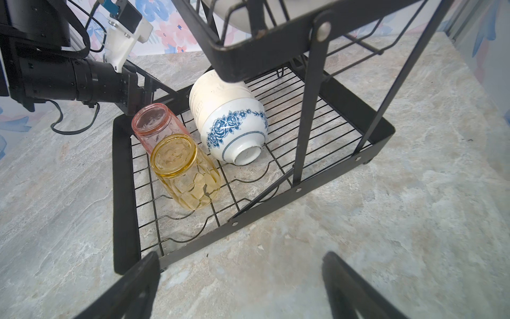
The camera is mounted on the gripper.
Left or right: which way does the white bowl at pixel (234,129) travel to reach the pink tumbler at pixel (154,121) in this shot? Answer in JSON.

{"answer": "left"}

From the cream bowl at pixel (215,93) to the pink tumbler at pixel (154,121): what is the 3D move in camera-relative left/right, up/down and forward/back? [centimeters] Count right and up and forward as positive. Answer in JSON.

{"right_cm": -9.3, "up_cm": -3.9, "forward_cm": 0.3}

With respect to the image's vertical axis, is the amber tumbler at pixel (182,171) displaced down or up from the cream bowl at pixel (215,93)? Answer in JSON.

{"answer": "down"}

